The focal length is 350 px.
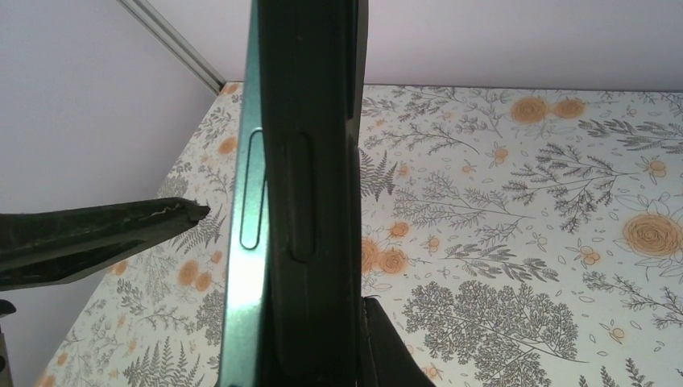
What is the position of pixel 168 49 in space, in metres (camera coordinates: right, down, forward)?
(-0.352, -0.297, 0.693)

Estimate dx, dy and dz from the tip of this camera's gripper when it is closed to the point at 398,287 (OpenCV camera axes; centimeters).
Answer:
(5.9, 6.6, 28.6)

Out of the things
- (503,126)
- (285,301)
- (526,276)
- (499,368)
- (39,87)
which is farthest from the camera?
(39,87)

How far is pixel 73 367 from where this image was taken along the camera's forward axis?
1.800 feet

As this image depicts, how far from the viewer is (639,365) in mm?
269

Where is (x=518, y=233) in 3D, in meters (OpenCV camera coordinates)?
(0.180, 0.038, 0.352)

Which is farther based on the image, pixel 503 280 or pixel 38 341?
pixel 38 341

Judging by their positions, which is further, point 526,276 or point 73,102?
point 73,102

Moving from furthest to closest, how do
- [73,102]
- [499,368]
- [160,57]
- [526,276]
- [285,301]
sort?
[160,57], [73,102], [526,276], [499,368], [285,301]

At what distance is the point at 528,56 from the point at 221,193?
48.6 centimetres

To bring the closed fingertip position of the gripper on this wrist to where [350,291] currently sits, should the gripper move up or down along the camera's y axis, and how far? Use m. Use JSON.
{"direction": "up", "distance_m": 0.020}

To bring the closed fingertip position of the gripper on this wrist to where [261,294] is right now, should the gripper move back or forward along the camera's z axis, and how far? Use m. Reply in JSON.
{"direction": "back", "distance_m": 0.043}

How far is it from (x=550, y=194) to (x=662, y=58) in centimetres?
16.3

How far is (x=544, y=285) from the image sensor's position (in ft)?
1.053

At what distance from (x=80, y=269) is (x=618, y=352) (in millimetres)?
366

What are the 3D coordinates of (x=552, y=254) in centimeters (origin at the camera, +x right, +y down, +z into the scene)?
(20.1, 5.5, 33.0)

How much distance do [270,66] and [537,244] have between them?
1.188 ft

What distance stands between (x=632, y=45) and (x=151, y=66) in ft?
2.458

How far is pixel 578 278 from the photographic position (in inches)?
12.29

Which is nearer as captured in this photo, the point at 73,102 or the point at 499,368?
the point at 499,368

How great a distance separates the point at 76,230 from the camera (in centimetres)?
8.3

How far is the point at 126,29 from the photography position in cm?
62.7

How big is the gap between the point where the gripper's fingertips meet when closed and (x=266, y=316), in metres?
0.047

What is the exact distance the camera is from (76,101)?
0.589m

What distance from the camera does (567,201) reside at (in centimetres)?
34.5

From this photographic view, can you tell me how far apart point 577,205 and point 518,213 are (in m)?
0.054

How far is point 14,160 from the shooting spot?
541 millimetres
